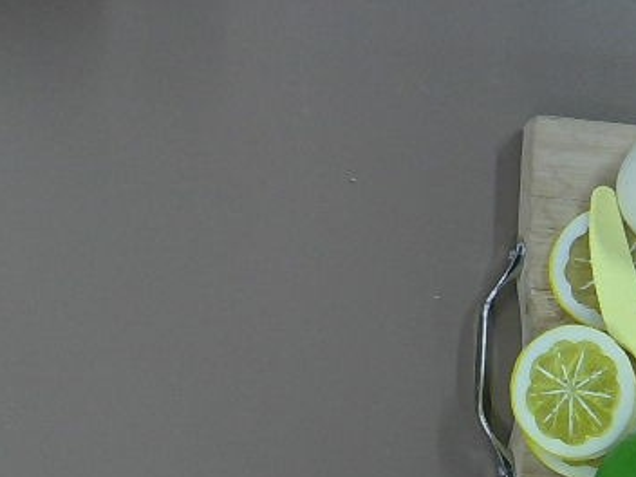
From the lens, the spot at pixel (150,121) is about 0.400 metres away.
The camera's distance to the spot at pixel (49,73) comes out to 0.397 metres.
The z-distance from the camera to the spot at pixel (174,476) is 0.376 metres.
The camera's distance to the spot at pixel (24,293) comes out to 0.380 metres.
